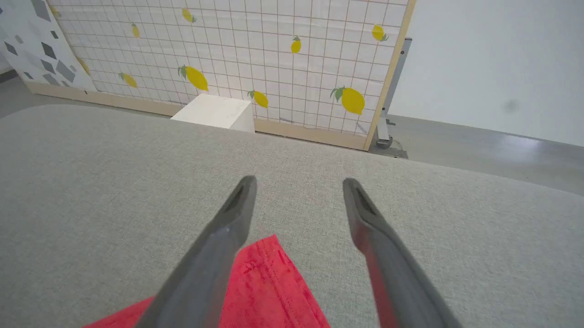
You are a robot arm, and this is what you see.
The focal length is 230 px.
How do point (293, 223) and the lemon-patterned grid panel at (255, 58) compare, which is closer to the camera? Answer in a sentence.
In the comparison between point (293, 223) and the lemon-patterned grid panel at (255, 58), the closer to the camera is point (293, 223).
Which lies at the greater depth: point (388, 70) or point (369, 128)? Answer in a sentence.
Comparing how far point (388, 70) and point (369, 128) are from the camera, the farther is point (369, 128).
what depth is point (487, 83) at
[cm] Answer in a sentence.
Along the camera's viewing axis, point (487, 83) is 78.2 centimeters out.
